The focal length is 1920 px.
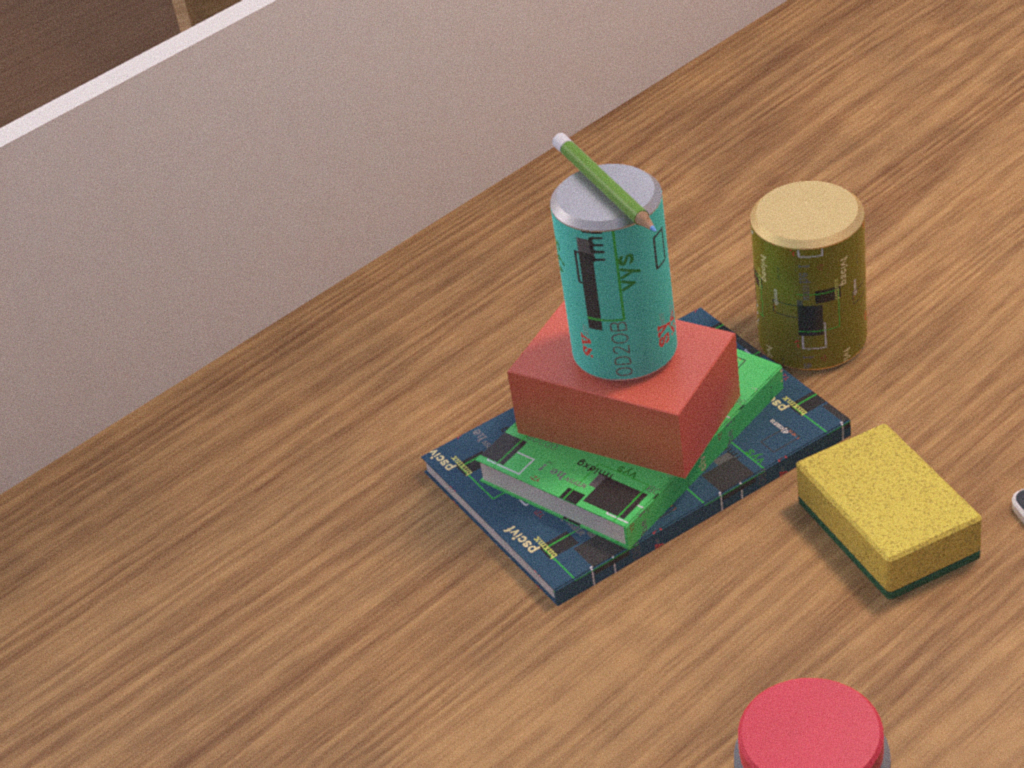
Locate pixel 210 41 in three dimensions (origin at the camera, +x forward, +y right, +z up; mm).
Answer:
(1280, -201, 228)

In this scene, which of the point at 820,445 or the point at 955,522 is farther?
the point at 820,445

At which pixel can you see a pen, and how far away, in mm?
[603, 181], 1120 mm

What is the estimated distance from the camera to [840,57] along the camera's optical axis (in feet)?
5.243

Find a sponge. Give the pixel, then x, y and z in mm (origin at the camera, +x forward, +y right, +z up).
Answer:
[889,511], at (1141, 224, -76)

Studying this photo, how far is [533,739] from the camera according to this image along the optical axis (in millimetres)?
1091

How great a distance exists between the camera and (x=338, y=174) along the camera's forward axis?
140.7 centimetres

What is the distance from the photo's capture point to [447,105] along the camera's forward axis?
1453 mm

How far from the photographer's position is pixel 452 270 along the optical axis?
144.4cm

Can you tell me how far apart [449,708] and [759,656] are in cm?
18.3

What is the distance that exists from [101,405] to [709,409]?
1.433 ft

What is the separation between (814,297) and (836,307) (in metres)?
0.019

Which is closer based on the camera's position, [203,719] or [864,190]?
[203,719]

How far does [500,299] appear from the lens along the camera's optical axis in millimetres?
1409

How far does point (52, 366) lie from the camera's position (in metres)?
1.302

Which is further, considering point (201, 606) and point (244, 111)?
point (244, 111)

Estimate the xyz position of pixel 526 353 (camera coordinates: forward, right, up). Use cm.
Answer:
(121.8, 0.9, 1.9)

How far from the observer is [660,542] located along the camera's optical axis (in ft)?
3.908

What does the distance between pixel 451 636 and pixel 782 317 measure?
314 mm
